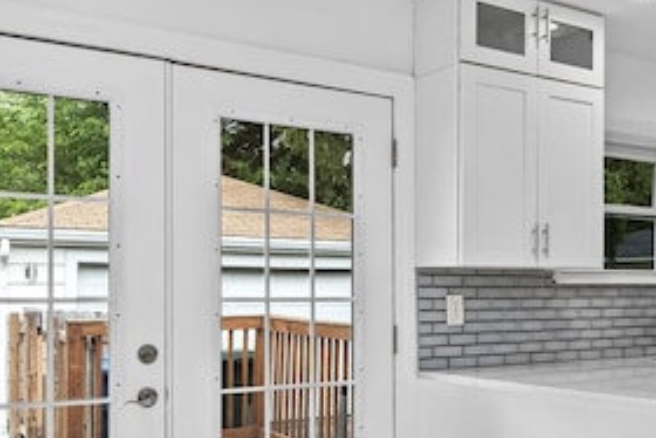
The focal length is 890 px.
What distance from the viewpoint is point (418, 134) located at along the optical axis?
3611 mm

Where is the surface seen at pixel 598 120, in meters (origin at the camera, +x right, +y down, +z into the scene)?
(1.16, -0.43, 3.73)

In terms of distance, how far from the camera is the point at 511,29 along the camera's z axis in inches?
139

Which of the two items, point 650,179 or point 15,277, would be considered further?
point 650,179

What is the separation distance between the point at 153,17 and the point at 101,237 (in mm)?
757

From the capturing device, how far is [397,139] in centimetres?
356

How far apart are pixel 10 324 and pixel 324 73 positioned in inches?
54.5

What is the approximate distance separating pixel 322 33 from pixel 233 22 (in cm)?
35

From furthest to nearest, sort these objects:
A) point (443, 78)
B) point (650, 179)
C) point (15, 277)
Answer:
point (650, 179) → point (443, 78) → point (15, 277)

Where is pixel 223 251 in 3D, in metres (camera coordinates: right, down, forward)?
(-0.35, 0.12, 3.22)

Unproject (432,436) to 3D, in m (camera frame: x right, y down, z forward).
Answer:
(0.43, 0.89, 3.59)

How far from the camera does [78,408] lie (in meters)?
2.99

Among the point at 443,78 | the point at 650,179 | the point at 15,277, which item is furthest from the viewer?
the point at 650,179

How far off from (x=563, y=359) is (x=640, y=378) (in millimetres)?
849

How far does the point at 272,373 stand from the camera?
3289 millimetres

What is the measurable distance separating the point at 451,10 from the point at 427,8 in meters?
0.17

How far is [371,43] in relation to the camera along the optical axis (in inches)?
140

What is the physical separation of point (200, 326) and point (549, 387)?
1.21 m

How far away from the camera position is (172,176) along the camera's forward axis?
3143 mm

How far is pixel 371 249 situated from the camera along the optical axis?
3494 mm

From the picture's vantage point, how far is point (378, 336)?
3.50 m

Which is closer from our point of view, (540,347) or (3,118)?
(3,118)
